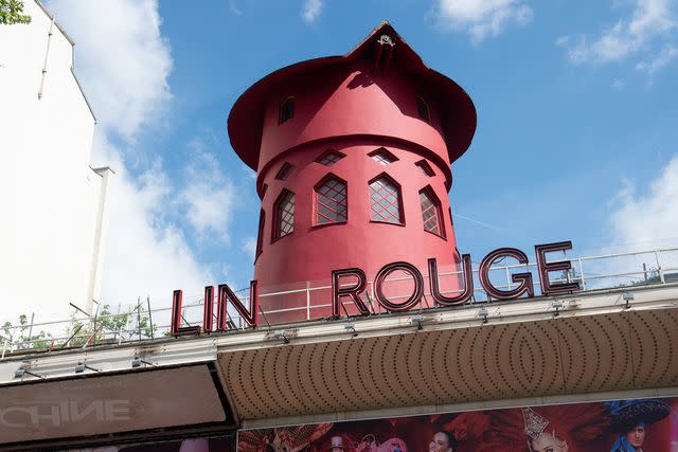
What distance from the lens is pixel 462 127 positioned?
16.2m

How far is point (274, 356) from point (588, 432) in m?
4.39

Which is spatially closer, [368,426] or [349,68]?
[368,426]

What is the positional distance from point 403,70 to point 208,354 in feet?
23.1

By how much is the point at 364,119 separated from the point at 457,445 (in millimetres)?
6193

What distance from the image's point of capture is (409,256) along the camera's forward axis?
42.7ft

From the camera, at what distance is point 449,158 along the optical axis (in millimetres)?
17000

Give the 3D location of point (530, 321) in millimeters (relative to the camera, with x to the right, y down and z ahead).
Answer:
(2507, 1250, 10141)

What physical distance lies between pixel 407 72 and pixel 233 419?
7.46 m

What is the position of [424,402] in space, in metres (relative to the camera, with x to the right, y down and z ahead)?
(1.22, 2.52, 11.04)

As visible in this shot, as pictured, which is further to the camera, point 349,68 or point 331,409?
point 349,68

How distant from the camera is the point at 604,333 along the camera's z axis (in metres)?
10.1

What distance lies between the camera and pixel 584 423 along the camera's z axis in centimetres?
1042

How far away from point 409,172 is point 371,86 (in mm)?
1880

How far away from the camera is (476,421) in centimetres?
1076

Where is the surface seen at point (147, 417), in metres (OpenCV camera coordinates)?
(-2.94, 2.95, 11.90)

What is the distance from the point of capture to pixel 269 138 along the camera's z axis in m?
15.0

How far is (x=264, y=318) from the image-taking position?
37.9 feet

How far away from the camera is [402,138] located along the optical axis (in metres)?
14.2

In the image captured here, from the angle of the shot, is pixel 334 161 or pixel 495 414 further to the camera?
pixel 334 161

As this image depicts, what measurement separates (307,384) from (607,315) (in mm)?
4214
